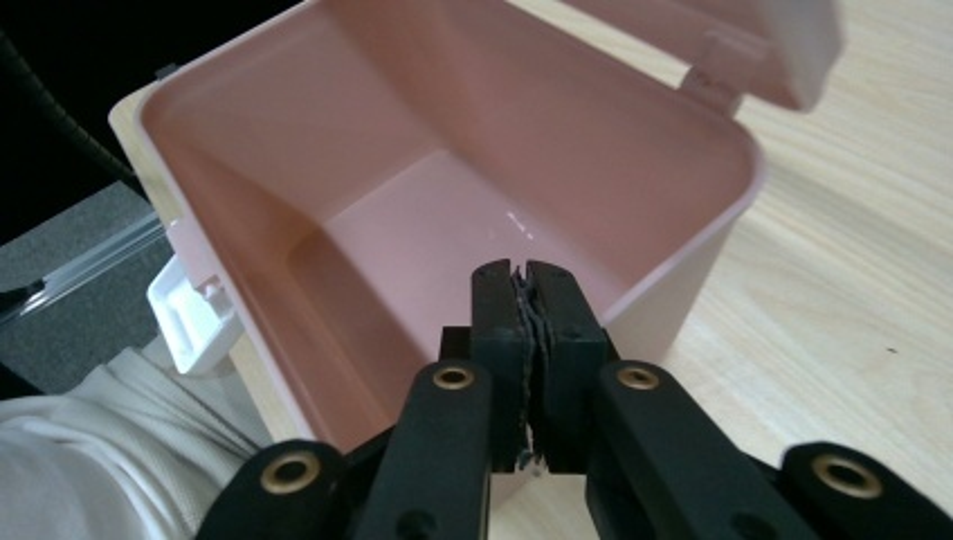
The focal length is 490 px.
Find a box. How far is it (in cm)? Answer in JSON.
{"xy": [398, 142], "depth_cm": 32.2}
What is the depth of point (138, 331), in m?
1.081
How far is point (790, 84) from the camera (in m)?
0.136
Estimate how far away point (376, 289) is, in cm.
29.1
